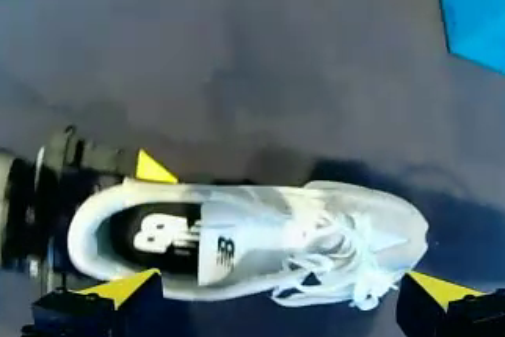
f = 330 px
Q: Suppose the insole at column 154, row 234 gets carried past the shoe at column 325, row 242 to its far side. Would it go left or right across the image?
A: right
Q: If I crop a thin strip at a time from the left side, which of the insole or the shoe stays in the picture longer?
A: the shoe
